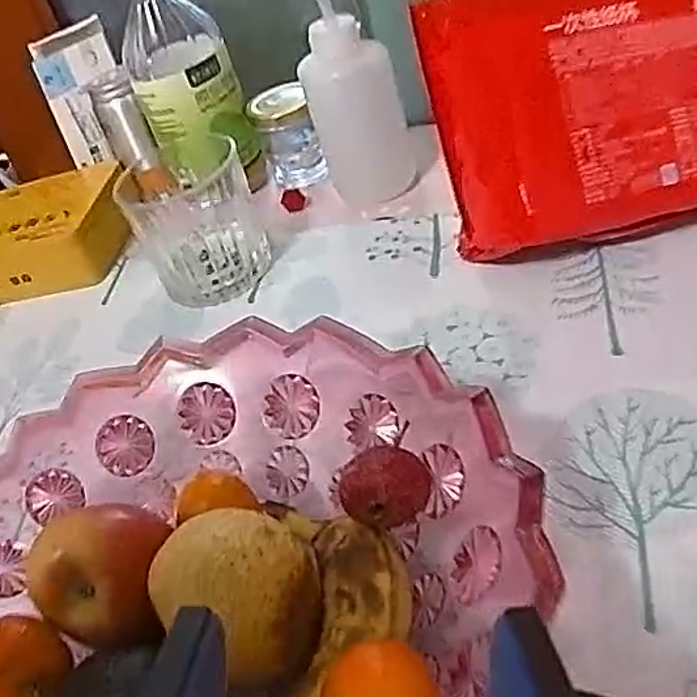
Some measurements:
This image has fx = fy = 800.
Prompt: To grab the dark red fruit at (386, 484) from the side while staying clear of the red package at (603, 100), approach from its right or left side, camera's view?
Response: left

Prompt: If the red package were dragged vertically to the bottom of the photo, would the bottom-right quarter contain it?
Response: yes

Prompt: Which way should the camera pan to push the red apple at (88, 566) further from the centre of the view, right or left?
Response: right

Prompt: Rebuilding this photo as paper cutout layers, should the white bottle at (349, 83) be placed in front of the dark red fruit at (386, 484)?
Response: no

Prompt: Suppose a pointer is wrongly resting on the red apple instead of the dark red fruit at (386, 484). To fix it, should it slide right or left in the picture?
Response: right

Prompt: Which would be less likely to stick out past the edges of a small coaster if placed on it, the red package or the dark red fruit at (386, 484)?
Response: the dark red fruit

